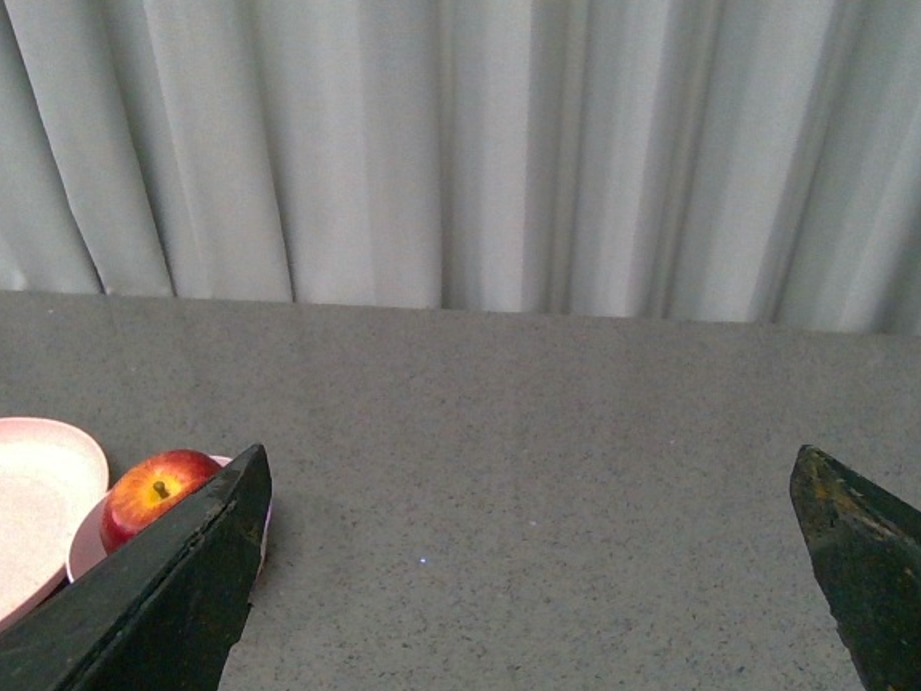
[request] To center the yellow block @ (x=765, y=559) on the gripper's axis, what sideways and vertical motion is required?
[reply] no yellow block in view
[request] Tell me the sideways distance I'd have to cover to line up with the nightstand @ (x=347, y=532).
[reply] no nightstand visible
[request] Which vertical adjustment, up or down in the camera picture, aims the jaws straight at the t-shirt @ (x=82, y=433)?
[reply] not in this picture
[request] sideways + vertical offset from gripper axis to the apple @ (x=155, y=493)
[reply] left by 19 cm, down by 20 cm
